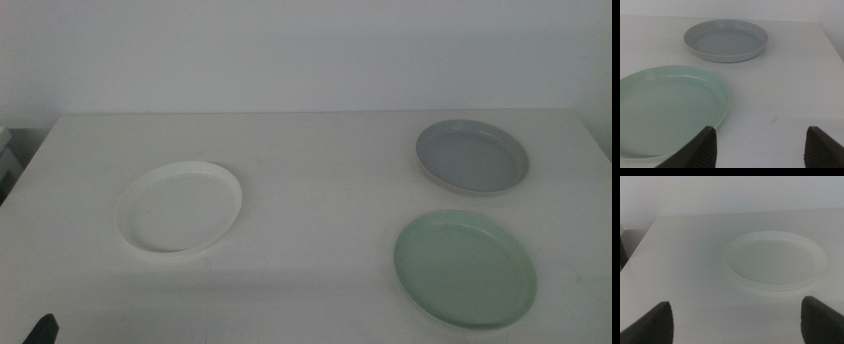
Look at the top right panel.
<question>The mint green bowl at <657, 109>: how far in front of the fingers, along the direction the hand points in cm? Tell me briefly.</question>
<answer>Close to 17.4 cm.</answer>
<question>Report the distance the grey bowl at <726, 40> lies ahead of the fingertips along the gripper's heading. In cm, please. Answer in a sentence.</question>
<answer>I'd say 41.1 cm.</answer>
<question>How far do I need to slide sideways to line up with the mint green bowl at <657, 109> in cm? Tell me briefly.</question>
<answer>Just about 14.2 cm to the left.</answer>
